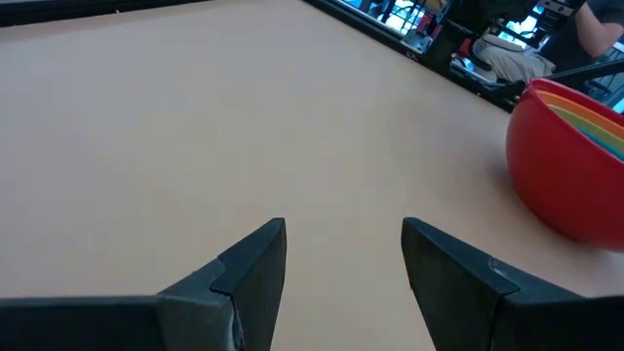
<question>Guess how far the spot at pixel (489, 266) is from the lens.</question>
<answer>70 millimeters</answer>
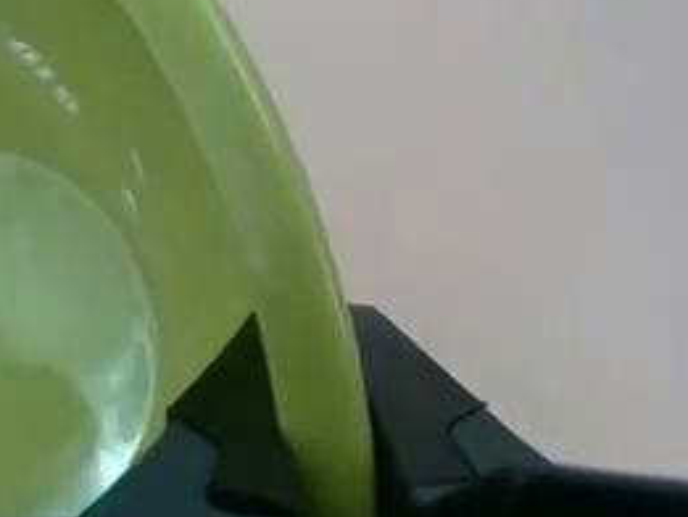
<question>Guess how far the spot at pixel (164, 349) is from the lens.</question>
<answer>130 millimeters</answer>
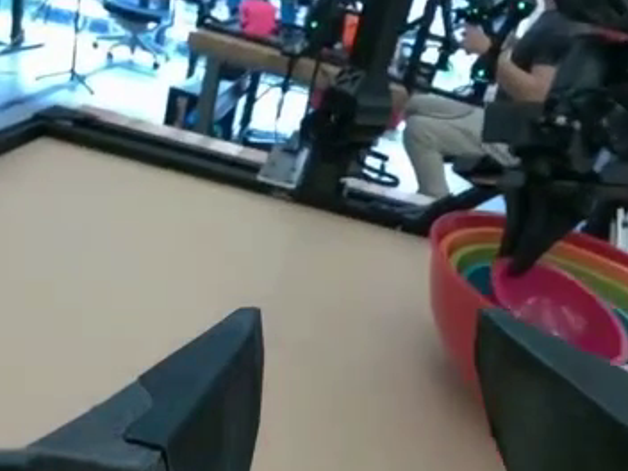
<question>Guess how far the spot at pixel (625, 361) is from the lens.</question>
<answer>413 millimeters</answer>
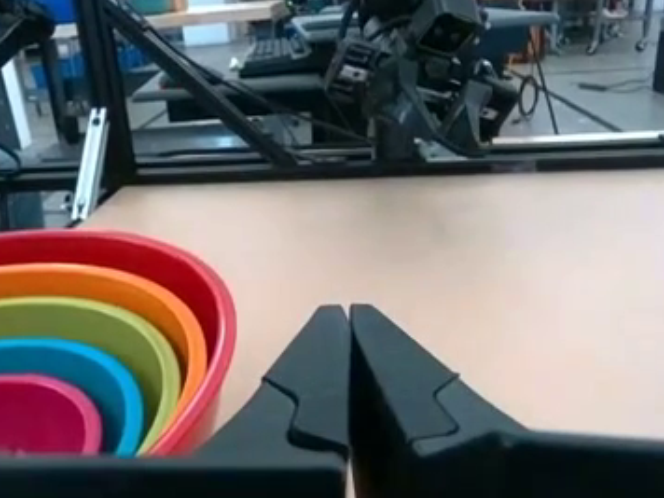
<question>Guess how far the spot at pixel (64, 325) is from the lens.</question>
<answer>321 millimeters</answer>
